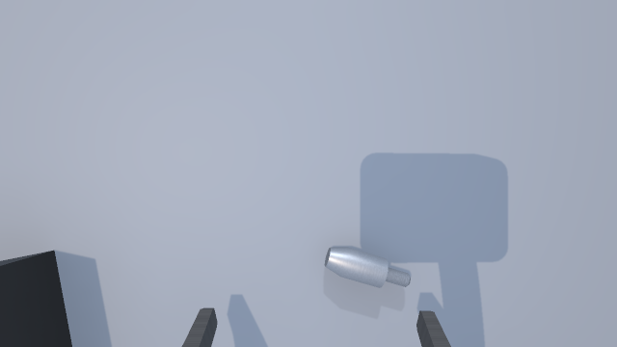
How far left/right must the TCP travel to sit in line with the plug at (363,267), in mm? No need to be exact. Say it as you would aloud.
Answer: Eighteen millimetres to the right
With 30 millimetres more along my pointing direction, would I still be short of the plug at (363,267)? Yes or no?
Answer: No
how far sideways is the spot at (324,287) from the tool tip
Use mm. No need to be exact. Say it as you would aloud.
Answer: Three millimetres to the right
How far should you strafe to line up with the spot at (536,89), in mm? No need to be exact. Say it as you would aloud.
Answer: Ninety-four millimetres to the right
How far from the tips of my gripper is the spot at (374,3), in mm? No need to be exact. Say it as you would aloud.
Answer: One hundred twenty-seven millimetres
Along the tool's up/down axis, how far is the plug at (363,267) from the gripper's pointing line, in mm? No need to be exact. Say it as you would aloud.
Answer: Nine millimetres up
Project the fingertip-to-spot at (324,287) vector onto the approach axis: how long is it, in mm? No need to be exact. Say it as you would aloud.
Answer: Seventeen millimetres
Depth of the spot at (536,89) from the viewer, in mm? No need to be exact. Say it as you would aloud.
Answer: One hundred thirty-four millimetres
